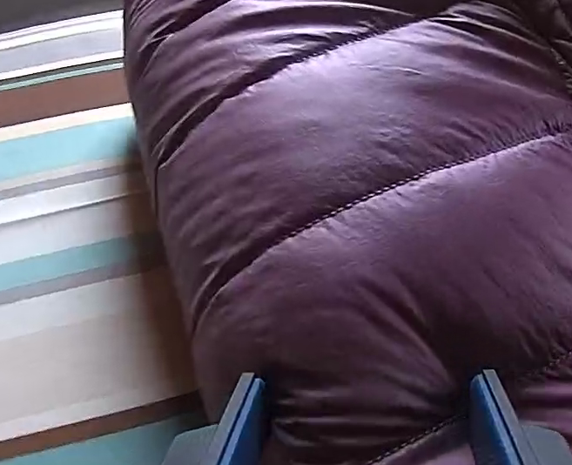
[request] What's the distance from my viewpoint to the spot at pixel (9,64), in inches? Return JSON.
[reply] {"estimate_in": 14.3}
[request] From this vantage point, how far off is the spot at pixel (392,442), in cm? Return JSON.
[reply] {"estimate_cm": 11.7}
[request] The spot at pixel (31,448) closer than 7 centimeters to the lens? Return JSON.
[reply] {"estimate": false}
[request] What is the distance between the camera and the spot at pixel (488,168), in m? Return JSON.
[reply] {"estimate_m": 0.147}
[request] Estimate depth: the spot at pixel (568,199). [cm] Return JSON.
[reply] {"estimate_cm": 14.4}
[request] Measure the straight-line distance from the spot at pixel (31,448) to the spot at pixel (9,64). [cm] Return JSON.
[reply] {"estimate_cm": 30.7}
